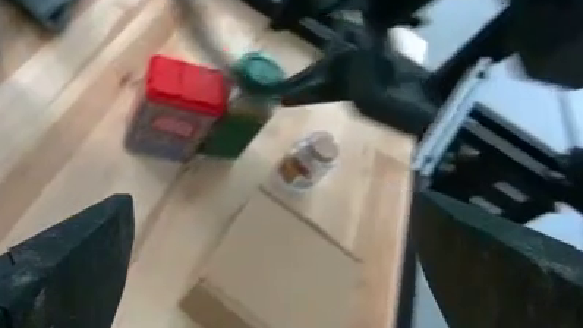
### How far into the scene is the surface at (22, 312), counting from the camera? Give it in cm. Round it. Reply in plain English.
The depth is 6cm.

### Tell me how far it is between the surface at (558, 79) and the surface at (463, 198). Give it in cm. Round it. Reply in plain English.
Looks like 55cm.

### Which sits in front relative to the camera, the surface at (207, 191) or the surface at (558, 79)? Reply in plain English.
The surface at (558, 79), by the look of it.

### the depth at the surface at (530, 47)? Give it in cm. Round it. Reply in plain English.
Looks like 21cm.

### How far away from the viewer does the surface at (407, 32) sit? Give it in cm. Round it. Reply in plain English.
Close to 78cm.

